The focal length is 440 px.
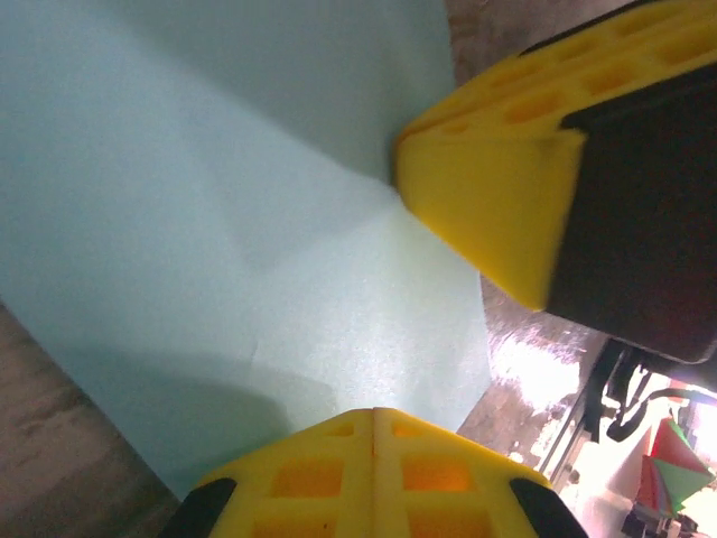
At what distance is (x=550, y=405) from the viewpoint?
231 mm

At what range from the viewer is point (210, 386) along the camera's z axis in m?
0.075

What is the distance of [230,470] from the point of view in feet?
0.219

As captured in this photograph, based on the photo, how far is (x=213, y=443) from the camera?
0.078m

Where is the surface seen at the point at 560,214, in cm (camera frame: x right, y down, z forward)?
(3.1, -0.9, 6.9)

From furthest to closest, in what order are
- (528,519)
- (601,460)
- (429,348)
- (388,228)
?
(601,460) → (429,348) → (388,228) → (528,519)

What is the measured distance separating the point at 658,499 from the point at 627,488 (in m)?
0.097

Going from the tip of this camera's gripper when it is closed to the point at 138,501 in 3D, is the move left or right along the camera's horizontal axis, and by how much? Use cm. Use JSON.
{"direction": "left", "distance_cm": 3.8}

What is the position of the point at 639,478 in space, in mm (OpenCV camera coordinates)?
(426, 323, 673)

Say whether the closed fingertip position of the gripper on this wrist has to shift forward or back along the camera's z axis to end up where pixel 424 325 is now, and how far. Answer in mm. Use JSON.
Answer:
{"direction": "forward", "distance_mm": 28}

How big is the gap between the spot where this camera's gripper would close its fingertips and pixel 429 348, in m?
0.039

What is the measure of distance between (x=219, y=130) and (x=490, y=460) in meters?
0.066

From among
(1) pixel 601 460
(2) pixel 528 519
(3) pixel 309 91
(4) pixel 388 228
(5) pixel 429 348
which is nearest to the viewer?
(2) pixel 528 519

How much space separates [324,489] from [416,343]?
0.177ft

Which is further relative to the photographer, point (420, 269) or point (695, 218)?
point (420, 269)

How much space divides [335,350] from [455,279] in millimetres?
48

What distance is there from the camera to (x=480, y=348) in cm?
15.1

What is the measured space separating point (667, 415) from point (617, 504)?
0.204 metres

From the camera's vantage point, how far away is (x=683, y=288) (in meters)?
0.072

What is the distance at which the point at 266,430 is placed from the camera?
8.7 cm

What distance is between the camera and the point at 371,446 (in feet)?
0.240

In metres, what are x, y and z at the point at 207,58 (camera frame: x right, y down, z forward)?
(-0.022, -0.030, 0.062)

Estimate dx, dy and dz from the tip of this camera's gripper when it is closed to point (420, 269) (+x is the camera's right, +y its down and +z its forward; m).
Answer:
(0.013, -0.035, 0.021)

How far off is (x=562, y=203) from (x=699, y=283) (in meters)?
0.027

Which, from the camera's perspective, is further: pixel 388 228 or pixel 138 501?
pixel 388 228

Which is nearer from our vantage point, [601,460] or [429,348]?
[429,348]

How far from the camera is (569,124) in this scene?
0.208 feet
